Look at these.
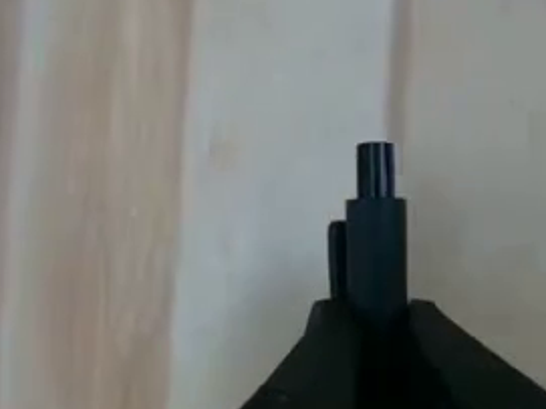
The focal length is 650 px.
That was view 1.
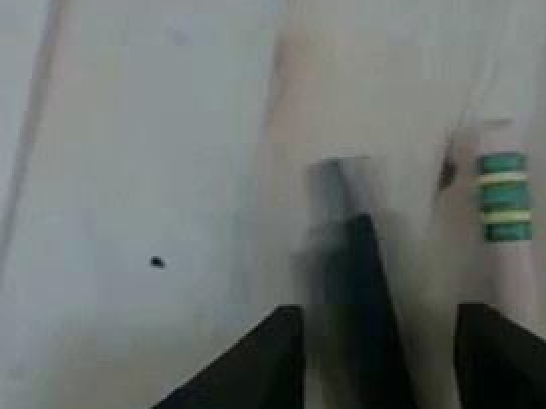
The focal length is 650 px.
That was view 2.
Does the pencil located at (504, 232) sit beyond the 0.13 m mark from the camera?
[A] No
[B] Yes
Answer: [A]
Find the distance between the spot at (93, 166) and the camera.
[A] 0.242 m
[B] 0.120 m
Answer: [B]
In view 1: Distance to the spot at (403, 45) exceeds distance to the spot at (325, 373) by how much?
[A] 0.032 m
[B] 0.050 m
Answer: [B]
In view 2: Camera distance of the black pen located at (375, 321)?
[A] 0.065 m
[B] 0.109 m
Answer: [B]
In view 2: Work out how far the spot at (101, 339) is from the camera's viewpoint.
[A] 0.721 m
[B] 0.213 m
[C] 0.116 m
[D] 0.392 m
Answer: [C]
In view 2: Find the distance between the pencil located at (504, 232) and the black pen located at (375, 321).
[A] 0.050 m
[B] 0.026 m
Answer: [B]
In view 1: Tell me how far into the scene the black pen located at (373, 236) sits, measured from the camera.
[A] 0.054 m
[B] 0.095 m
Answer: [B]
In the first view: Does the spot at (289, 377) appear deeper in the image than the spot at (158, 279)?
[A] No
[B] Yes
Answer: [A]
